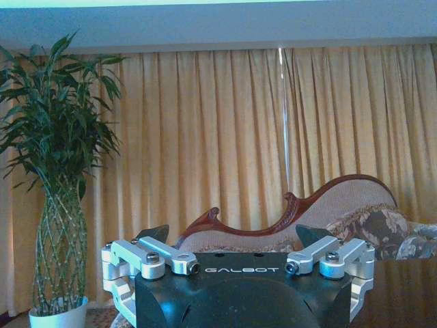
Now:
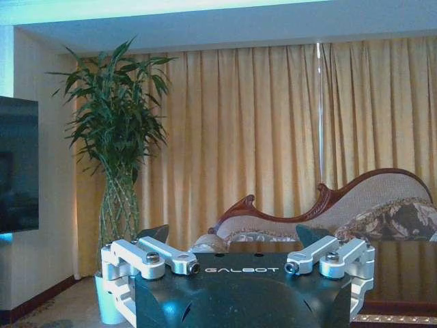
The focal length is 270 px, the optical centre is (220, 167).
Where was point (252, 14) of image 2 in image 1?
[212, 12]
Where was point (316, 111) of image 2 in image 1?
[280, 116]
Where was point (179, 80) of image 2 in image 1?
[135, 83]
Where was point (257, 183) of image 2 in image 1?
[222, 194]
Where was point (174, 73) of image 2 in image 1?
[128, 75]
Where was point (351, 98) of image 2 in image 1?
[314, 104]
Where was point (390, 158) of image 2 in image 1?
[353, 164]
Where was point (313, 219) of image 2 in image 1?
[282, 230]
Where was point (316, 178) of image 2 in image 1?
[283, 186]
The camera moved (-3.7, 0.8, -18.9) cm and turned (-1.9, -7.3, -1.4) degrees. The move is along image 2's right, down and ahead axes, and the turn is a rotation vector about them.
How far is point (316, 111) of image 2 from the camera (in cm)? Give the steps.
In image 1: (280, 116)
Lens distortion: small
Without the rotation = (280, 116) rotated by (1.9, 7.3, 1.4) degrees = (319, 107)
Parallax in y = 107 - 111 = -4 px, too small to triangulate
Depth by eye ≈ 261.9 cm
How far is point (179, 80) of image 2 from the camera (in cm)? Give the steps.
In image 1: (135, 83)
Lens distortion: small
Without the rotation = (135, 83) rotated by (1.9, 7.3, 1.4) degrees = (173, 74)
Parallax in x = 173 - 179 = -6 px, too small to triangulate
Depth by eye ≈ 275.6 cm
